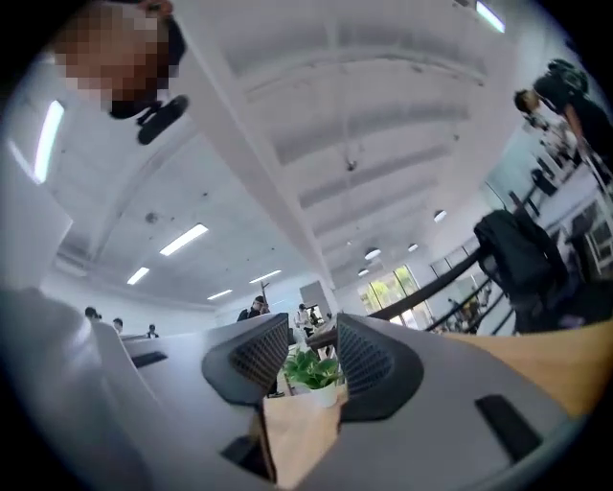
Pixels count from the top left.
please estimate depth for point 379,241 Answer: Close to 628.6 centimeters.
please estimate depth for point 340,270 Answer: Close to 687.3 centimeters.
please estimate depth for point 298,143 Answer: Close to 222.9 centimeters.
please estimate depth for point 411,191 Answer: Close to 462.5 centimeters.
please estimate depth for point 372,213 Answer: Close to 485.4 centimeters.
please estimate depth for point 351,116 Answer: Close to 201.5 centimeters.
